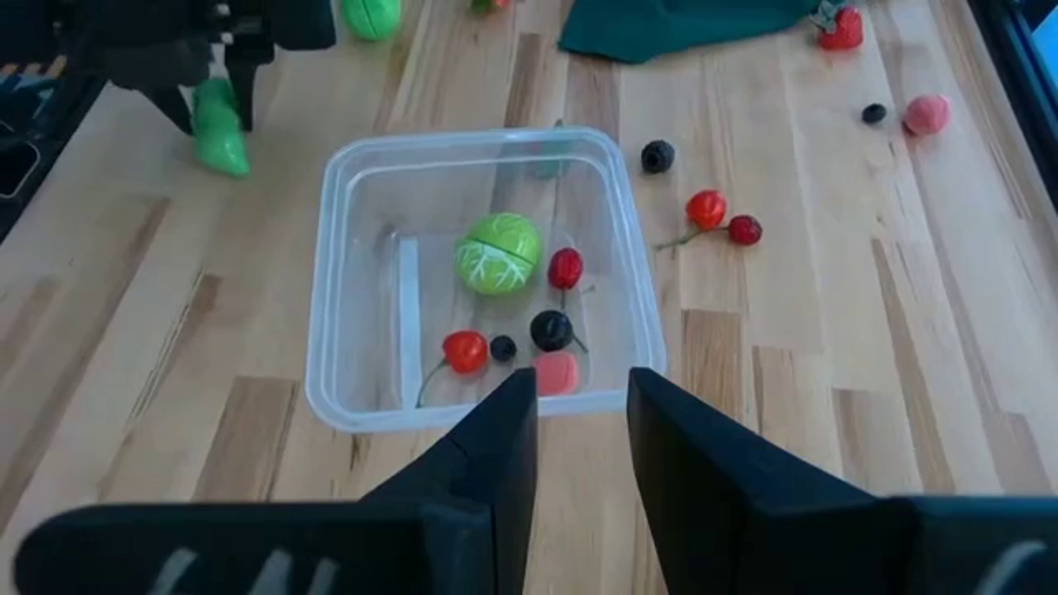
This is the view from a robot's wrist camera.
A gripper closing on the green ball near [498, 250] needs an opening of about 0.053 m.
The estimated width of the red tomato near [465, 346] is 0.025 m.
Checking the strawberry near [835, 38] against the red cherry near [744, 228], the one with less depth is the red cherry.
